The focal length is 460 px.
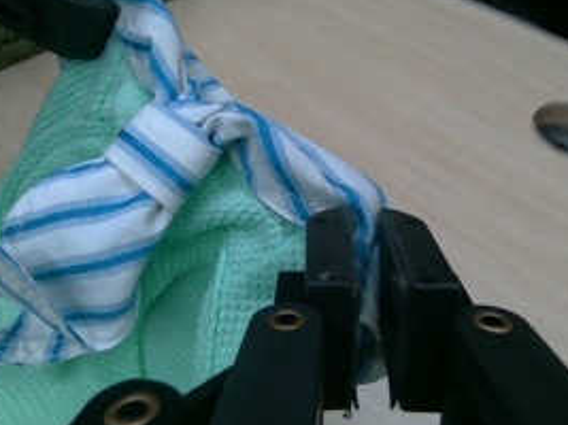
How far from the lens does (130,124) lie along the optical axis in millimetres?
98

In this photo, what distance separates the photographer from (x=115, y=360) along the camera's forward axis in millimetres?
130

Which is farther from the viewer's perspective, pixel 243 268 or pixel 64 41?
pixel 64 41

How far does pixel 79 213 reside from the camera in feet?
0.317

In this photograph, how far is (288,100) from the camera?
0.919 feet

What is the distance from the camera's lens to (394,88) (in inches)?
11.29

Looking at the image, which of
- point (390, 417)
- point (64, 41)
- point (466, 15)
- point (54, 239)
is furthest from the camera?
point (466, 15)

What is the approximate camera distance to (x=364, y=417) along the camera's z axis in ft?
0.562

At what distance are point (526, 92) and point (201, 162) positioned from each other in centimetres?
26.4

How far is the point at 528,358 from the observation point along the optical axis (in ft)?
0.193

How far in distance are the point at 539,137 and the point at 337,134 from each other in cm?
11.9

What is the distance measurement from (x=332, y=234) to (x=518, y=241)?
0.168m

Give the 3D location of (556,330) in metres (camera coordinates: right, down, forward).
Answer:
(0.116, 0.050, 0.188)

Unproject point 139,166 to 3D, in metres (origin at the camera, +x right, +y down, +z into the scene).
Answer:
(-0.029, -0.009, 0.095)

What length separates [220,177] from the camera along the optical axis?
100mm

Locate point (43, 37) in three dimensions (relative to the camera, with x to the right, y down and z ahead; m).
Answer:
(-0.065, -0.048, 0.129)

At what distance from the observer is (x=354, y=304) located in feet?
0.235

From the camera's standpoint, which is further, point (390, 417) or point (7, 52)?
point (7, 52)

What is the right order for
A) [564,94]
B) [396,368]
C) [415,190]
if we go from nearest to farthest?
[396,368] < [415,190] < [564,94]

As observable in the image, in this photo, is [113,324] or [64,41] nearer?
[113,324]

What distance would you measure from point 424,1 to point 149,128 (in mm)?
325

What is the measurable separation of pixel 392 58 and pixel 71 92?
8.89 inches

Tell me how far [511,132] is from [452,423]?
233 mm
